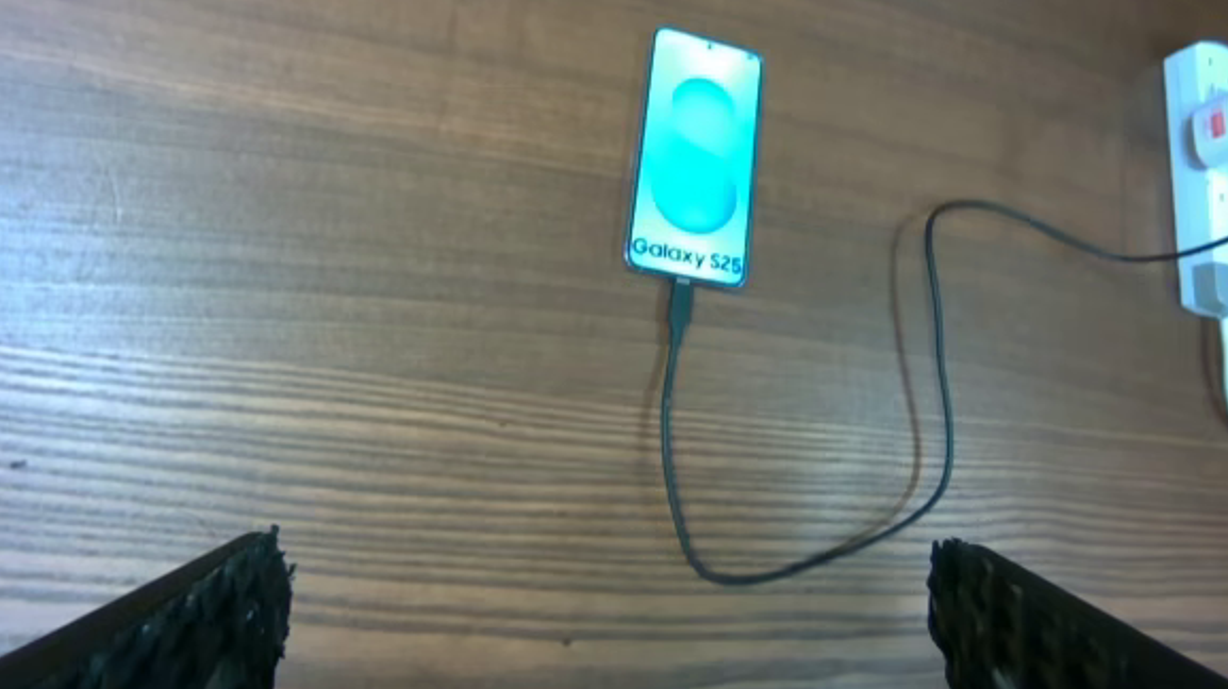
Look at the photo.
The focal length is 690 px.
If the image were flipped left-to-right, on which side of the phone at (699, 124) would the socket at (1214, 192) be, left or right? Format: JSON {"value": "left"}
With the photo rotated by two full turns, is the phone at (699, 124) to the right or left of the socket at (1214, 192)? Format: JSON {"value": "left"}
